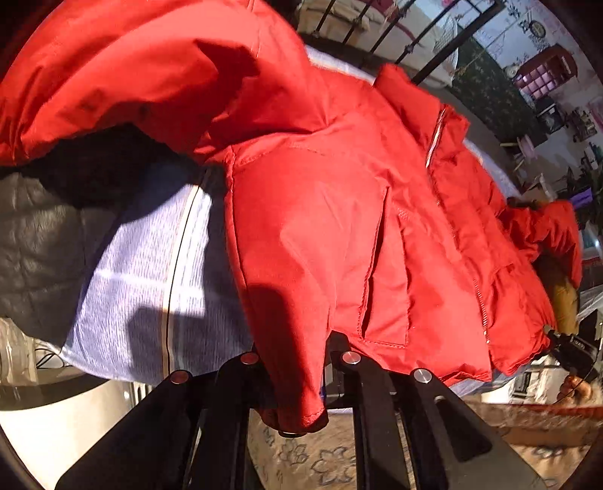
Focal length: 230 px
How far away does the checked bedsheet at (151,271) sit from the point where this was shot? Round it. 7 inches
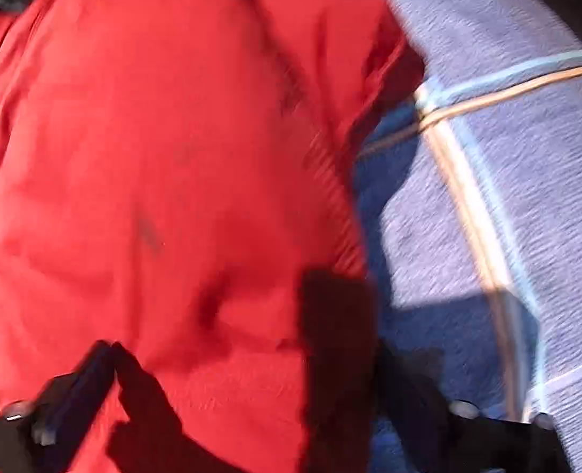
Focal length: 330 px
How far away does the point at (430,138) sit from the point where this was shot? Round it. 7 inches
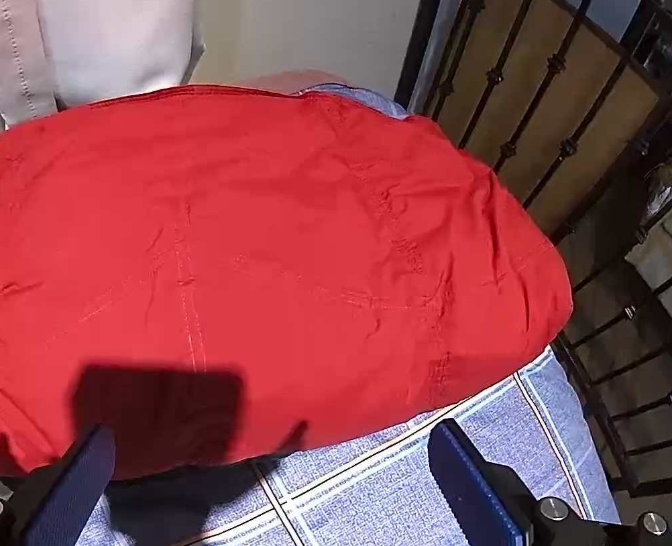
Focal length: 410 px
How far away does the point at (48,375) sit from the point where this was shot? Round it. 8 inches
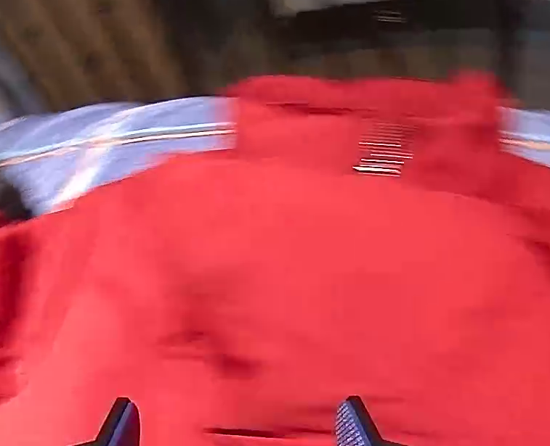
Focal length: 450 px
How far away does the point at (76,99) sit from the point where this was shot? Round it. 42 inches
